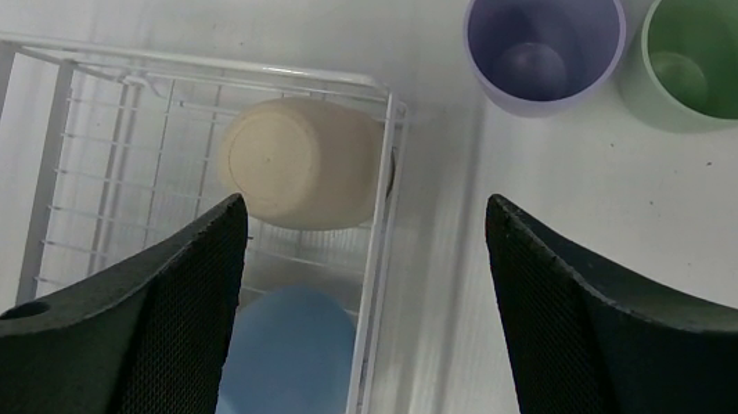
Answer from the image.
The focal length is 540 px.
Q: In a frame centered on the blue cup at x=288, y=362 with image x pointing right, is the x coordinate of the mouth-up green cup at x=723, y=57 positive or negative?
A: positive
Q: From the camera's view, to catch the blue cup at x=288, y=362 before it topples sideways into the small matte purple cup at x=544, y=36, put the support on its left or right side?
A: right
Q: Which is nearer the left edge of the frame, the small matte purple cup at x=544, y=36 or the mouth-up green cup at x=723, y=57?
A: the small matte purple cup
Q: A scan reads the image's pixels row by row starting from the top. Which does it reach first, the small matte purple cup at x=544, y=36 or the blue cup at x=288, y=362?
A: the small matte purple cup
